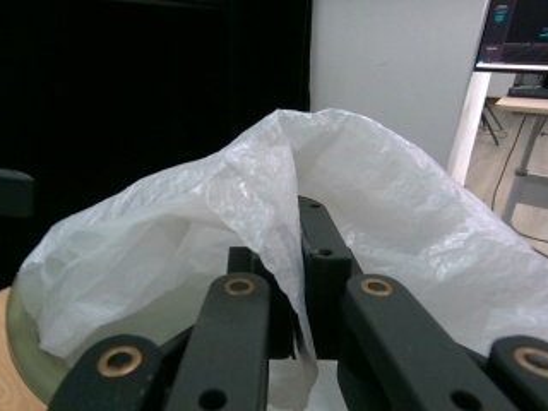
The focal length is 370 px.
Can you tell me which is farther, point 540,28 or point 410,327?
point 540,28

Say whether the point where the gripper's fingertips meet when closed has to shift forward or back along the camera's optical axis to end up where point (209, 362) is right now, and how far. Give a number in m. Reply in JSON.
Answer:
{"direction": "back", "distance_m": 0.060}

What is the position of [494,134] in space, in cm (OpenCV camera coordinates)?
(224.4, -72.8, 391.8)

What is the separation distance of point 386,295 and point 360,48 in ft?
6.226

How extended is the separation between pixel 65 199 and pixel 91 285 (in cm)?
126.3

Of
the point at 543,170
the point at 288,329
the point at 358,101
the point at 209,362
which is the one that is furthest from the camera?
the point at 543,170

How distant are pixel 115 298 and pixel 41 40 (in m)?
1.193

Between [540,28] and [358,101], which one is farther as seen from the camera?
[358,101]

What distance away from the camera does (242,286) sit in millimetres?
72

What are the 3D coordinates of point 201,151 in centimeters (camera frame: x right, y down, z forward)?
(-33.0, -24.4, 167.1)

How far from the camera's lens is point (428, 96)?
1693 mm

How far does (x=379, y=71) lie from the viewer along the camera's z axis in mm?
1760

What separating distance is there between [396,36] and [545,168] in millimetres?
2080

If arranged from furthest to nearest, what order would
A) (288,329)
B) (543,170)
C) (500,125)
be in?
1. (500,125)
2. (543,170)
3. (288,329)

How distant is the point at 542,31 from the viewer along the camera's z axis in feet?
4.887

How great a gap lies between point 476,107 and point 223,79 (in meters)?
1.336

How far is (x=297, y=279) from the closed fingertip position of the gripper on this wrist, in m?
0.028

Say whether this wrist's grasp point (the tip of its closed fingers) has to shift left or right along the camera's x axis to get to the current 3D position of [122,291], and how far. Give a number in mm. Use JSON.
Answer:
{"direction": "left", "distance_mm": 52}

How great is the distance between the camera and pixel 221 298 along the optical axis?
0.217ft

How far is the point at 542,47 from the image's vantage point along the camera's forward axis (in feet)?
4.932

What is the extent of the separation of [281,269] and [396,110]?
1847 millimetres

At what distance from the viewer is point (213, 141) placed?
5.417 ft

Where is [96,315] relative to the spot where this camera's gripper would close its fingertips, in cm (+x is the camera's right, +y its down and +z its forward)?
(-6.1, 3.0, 0.6)

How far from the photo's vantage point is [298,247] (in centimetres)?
9.2

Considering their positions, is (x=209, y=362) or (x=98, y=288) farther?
(x=98, y=288)

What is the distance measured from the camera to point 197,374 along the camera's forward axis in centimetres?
5.1

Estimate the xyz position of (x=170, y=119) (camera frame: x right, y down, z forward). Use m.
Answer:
(-0.422, -0.352, 1.492)
